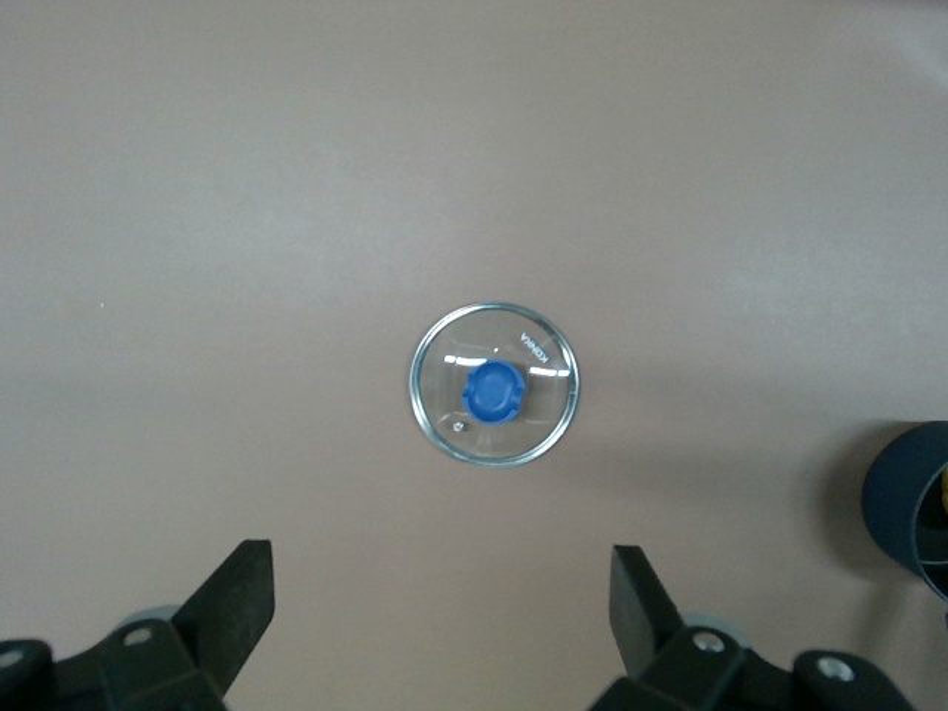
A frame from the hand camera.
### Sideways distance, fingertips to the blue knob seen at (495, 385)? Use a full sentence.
The sideways correction needed to align the end effector with the blue knob seen at (495, 385) is 25 mm to the right.

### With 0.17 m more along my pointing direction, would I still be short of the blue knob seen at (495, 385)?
yes

